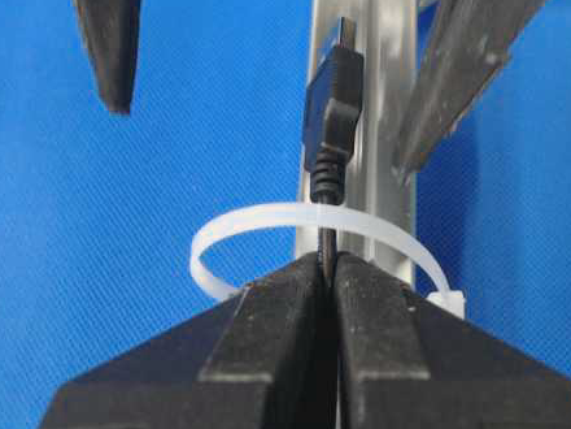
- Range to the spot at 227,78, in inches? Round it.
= 10
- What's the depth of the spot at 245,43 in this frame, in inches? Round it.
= 10
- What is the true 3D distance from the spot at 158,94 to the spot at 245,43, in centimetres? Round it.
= 3
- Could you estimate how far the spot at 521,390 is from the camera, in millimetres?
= 87
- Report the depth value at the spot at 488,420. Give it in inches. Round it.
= 3
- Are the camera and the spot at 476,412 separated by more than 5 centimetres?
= yep
